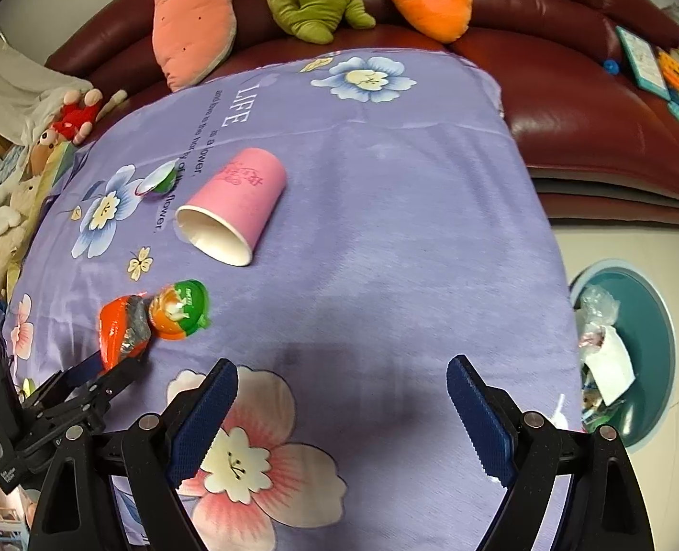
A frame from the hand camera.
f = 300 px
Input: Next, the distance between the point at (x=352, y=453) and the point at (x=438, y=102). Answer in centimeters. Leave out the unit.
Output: 36.7
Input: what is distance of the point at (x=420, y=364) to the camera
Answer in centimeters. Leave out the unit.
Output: 18.5
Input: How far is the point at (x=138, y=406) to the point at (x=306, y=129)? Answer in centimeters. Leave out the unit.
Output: 33.4
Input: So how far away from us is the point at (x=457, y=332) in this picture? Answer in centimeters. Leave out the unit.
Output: 19.0
